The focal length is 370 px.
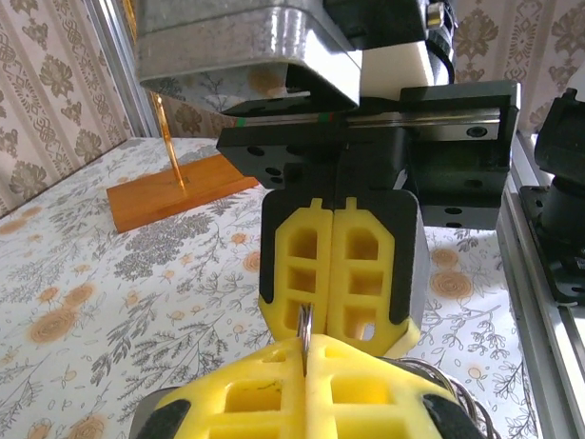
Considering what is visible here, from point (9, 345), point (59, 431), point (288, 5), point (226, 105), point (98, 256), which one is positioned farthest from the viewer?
point (98, 256)

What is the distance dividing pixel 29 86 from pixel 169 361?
0.565 m

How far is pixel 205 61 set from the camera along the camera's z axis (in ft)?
0.239

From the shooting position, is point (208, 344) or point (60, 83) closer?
point (208, 344)

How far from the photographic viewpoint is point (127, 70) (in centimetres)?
78.3

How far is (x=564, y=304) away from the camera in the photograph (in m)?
0.324

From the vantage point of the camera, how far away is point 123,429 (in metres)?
0.278

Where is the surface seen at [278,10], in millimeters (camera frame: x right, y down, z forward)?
(-3, -37, 66)

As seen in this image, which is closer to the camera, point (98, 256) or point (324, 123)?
point (324, 123)

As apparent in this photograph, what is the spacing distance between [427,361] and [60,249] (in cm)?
46.5

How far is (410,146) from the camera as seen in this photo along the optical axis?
12.6 centimetres

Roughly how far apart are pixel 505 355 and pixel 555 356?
0.123 ft

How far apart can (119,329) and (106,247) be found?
0.524 feet

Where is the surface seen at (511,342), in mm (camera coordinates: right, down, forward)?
(180, 101, 299)

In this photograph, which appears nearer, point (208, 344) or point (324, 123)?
point (324, 123)

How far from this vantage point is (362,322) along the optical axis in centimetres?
11.9

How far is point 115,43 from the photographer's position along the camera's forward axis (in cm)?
74.7

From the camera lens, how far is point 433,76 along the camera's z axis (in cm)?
14.0

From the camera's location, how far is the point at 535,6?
527mm

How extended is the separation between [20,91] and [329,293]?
712 mm

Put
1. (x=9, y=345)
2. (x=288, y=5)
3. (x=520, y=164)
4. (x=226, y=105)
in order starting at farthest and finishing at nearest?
(x=520, y=164), (x=9, y=345), (x=226, y=105), (x=288, y=5)

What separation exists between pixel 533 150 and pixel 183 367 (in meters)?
0.579

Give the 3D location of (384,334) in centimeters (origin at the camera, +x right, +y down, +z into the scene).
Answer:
(2.8, 3.4, 11.0)
